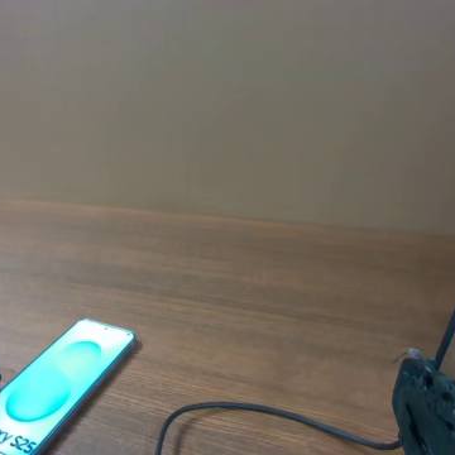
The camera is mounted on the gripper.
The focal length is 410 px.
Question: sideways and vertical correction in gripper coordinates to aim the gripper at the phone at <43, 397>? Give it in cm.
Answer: 12.3 cm left, then 18.5 cm down

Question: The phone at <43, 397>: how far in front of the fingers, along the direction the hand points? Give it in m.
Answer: about 0.164 m

